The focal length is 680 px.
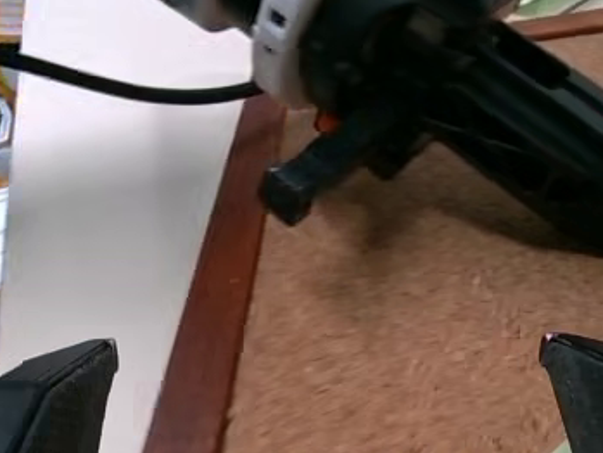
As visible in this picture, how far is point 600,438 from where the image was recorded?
9.0cm

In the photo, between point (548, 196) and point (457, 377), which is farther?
point (548, 196)

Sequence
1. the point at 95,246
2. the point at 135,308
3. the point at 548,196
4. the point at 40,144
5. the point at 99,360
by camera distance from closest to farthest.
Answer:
the point at 99,360 < the point at 548,196 < the point at 135,308 < the point at 95,246 < the point at 40,144

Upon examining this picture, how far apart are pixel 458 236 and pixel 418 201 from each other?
0.068ft

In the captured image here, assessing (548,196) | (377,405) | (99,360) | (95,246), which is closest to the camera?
(99,360)

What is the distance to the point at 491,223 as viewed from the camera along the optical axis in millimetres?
190

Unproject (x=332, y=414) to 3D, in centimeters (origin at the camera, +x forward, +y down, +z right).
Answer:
(14.5, 4.1, 0.7)

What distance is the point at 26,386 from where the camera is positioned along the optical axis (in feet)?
0.249

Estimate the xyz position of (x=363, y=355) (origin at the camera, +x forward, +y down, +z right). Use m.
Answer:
(0.157, 0.030, 0.014)

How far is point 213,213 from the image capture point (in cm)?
21.5

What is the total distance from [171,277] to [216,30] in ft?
0.245

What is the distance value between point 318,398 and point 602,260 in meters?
0.079

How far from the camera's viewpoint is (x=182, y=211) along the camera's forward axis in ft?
0.763

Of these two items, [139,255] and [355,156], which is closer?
[355,156]

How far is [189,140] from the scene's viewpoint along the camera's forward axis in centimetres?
27.3

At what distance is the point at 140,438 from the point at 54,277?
80mm

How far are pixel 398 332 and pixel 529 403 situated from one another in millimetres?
34

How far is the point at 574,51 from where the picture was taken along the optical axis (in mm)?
268

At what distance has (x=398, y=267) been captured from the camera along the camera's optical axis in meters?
0.181

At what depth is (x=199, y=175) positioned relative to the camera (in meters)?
0.249

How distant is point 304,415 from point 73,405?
0.072 m

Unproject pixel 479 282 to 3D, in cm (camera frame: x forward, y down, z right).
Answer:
(17.1, 1.4, 4.4)
